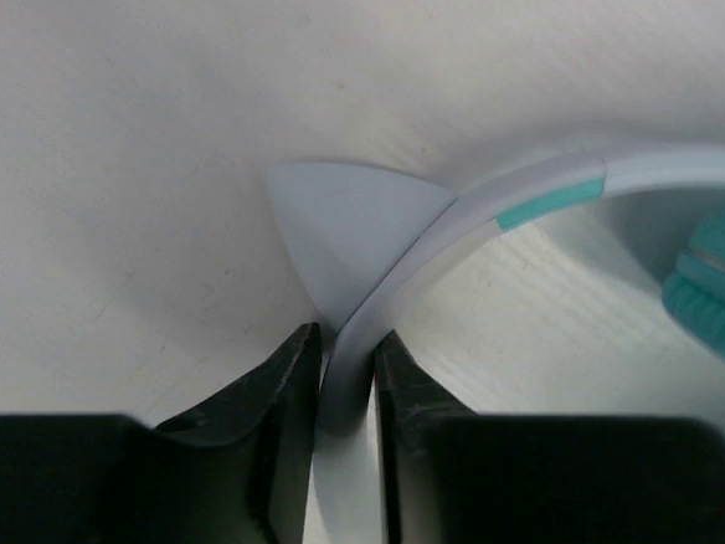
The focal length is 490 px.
Q: What's the spatial distance between the headband at pixel 522,196 and the teal ear cup at pixel 721,302? Round it. Answer in a sentence.
A: The straight-line distance between the headband at pixel 522,196 and the teal ear cup at pixel 721,302 is 6 cm.
Q: Let me know whether the headband at pixel 522,196 is farther from the camera than 30 cm.
A: No.
Q: How far into the scene is the teal ear cup at pixel 721,302, counting from the camera? Round it. Answer in a sentence.
A: From where the picture was taken, the teal ear cup at pixel 721,302 is about 12 cm away.
Q: What's the distance from my viewpoint to the point at 579,56? Round it. Answer in a sentence.
A: The z-distance from the camera to the point at 579,56 is 13 cm.
Q: camera to the point at 545,330 longer than camera to the point at 315,98?
A: Yes.
